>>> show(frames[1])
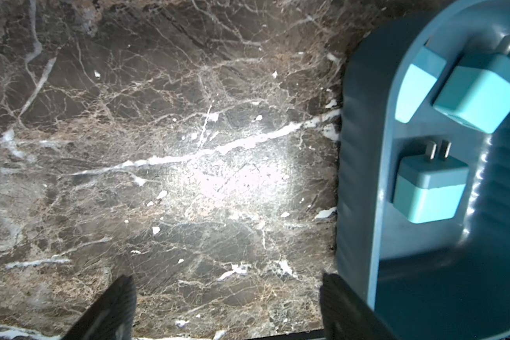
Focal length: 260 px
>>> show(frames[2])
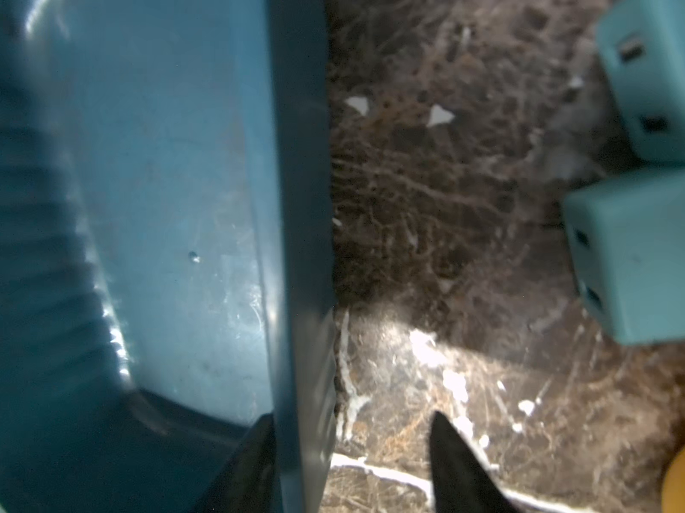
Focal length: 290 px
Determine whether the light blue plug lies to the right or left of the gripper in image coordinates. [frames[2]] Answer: right
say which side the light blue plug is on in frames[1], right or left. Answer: right
